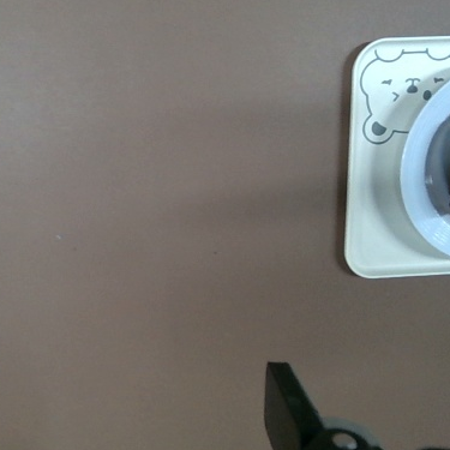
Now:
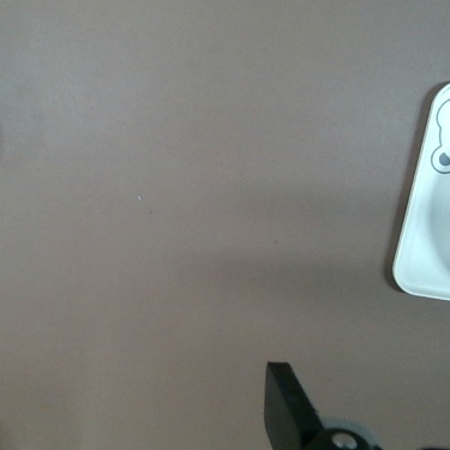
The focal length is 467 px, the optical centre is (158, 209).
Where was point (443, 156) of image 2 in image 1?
[375, 125]
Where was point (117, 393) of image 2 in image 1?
[84, 438]
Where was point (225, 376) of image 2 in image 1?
[192, 399]
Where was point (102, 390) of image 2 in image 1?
[69, 439]
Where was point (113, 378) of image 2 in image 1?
[77, 425]
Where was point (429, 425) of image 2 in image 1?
[411, 402]
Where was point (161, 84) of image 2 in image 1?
[52, 109]
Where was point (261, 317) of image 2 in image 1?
[216, 332]
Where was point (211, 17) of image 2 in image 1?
[90, 23]
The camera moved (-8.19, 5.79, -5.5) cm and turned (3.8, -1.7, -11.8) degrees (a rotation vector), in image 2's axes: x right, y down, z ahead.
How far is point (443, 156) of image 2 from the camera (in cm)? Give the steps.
In image 1: (375, 125)
Lens distortion: small
Without the rotation = (375, 125) rotated by (-3.8, 1.7, 11.8) degrees = (400, 203)
Disparity in y = 203 − 156 = 47 px
Pixels from centre = 203 − 209 = -6 px
Depth = (focal length × move down − pixels from centre × move ahead) / disparity = (467 × 5.79 − (-6) × (-5.5)) / 47 = (2703.93 − 33) / 47 = 2670.93 / 47 = 56.8 cm
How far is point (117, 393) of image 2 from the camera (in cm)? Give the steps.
In image 1: (84, 438)
Lens distortion: small
Without the rotation = (84, 438) rotated by (-3.8, 1.7, 11.8) degrees = (46, 457)
Disparity in x = 46 − 117 = -71 px
Pixels from centre = 46 − 158 = -112 px
Depth = (focal length × move right − pixels from centre × move ahead) / disparity = (467 × (-8.19) − (-112) × (-5.5)) / (-71) = (-3824.73 − 616) / (-71) = -4440.73 / (-71) = 62.5 cm
